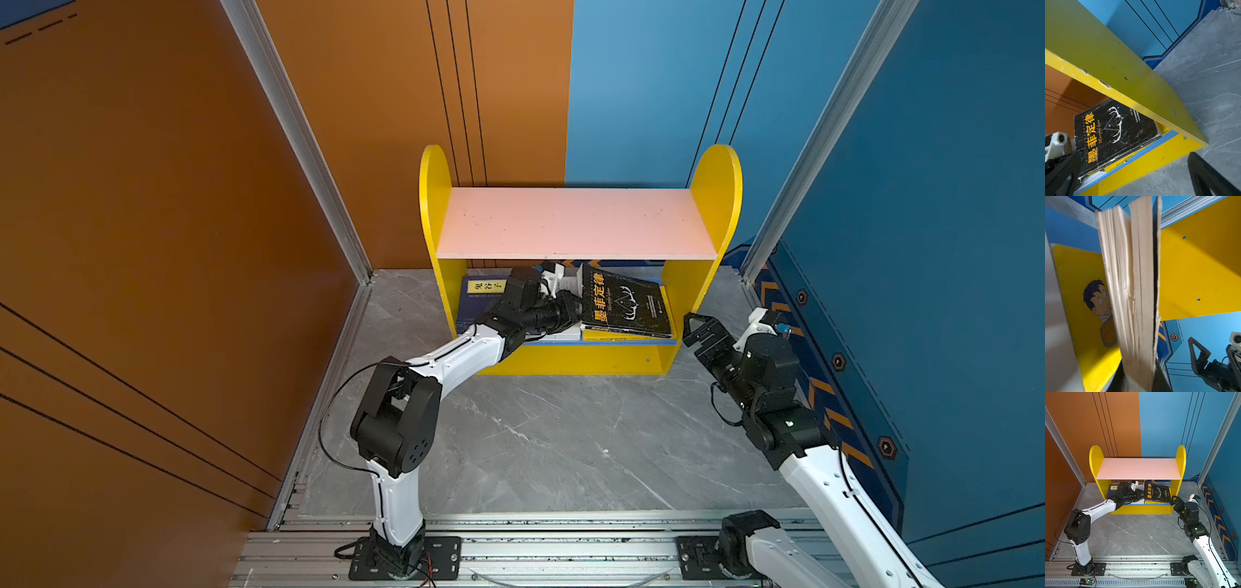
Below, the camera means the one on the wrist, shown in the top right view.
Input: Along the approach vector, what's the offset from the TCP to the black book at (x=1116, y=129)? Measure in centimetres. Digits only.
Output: 13.1
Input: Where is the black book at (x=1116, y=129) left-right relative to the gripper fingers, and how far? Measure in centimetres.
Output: left 3.7
